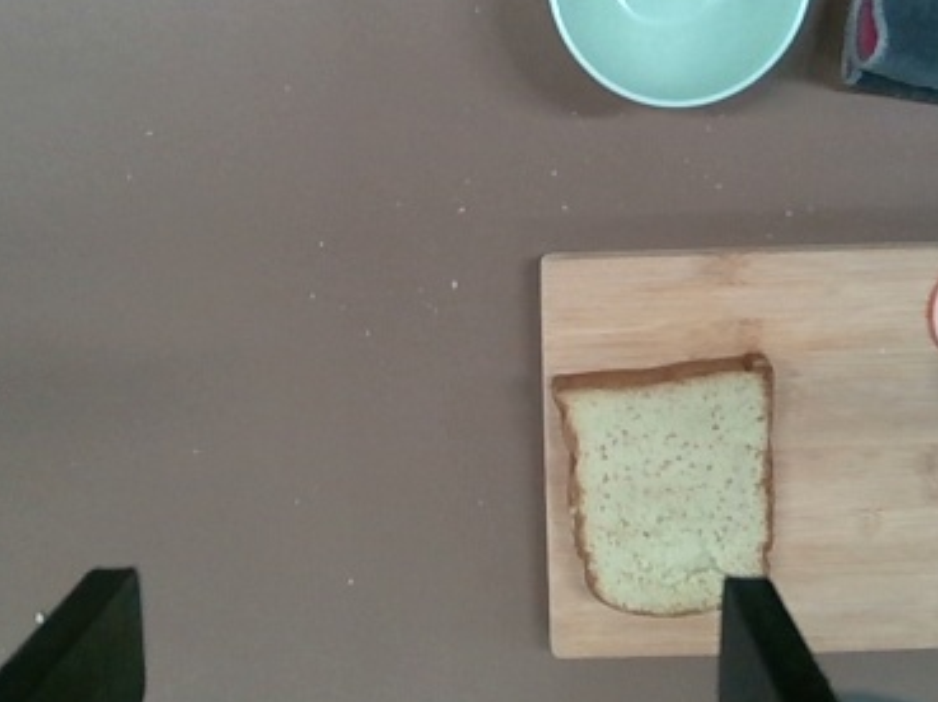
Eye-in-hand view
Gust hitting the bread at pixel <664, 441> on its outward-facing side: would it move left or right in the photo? left
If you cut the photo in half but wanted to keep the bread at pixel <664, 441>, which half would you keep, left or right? right
